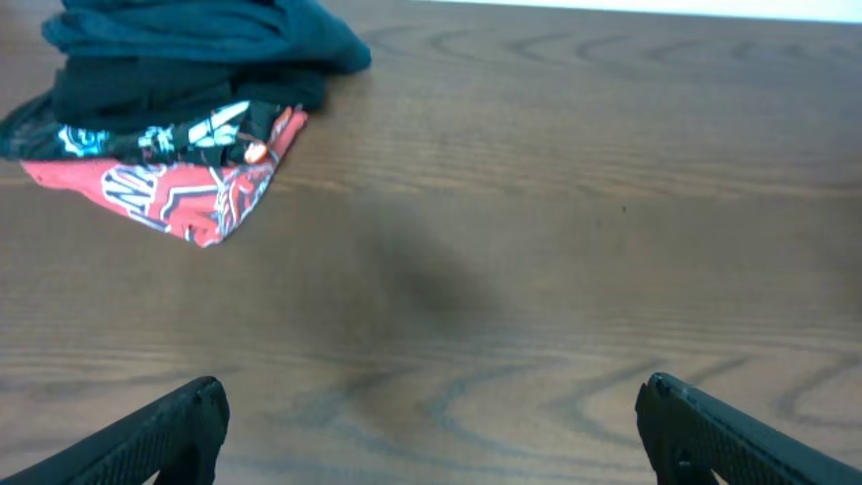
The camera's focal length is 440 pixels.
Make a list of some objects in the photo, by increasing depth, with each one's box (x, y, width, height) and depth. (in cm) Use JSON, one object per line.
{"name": "dark teal cloth", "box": [42, 0, 328, 74], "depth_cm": 36.6}
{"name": "black patterned cloth", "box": [0, 94, 284, 73], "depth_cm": 39.4}
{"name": "red printed cloth", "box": [22, 108, 285, 139], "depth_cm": 40.2}

